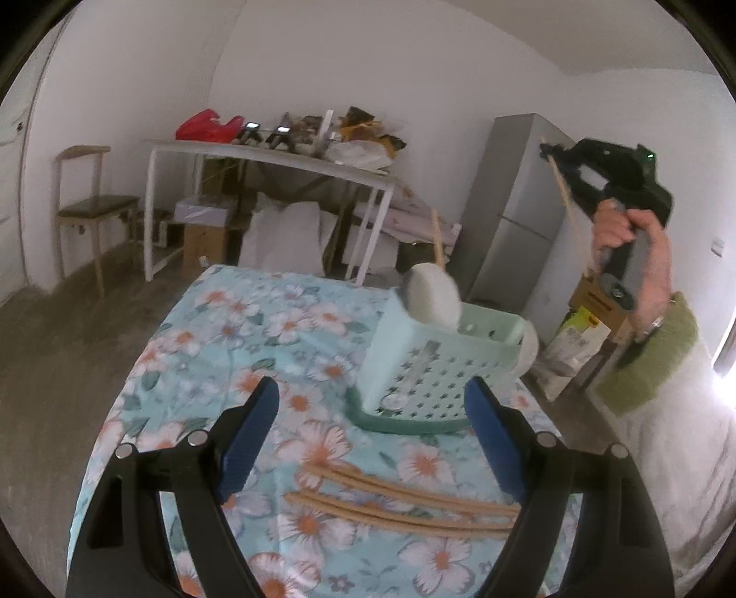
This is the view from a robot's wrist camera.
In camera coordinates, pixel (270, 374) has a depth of 29.6 cm.
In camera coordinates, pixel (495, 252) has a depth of 189.6 cm.
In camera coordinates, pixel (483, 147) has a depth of 202.9 cm.
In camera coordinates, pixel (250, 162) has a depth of 181.3 cm.
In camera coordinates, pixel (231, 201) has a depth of 132.1 cm.
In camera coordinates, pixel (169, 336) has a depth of 29.1 cm.
